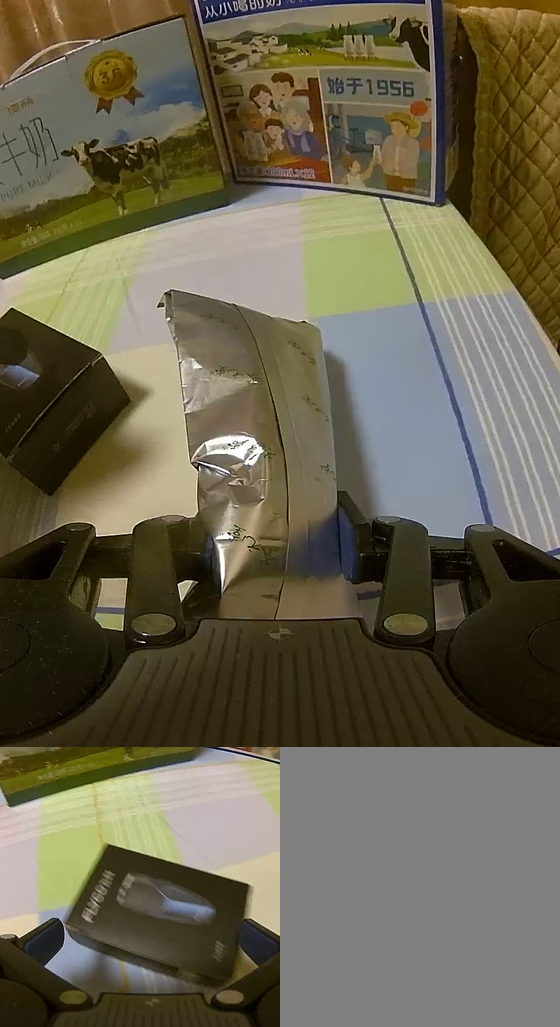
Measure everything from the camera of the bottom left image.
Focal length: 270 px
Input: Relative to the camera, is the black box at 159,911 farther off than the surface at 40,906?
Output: no
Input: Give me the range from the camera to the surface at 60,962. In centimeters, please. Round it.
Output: The surface at 60,962 lies at roughly 22 centimeters from the camera.
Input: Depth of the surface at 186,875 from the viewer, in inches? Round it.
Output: The distance from the camera to the surface at 186,875 is 8 inches.
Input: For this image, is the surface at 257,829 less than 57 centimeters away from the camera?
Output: yes
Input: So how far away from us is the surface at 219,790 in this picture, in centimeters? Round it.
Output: The range from the camera to the surface at 219,790 is 33 centimeters.
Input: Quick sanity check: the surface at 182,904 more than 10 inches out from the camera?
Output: no
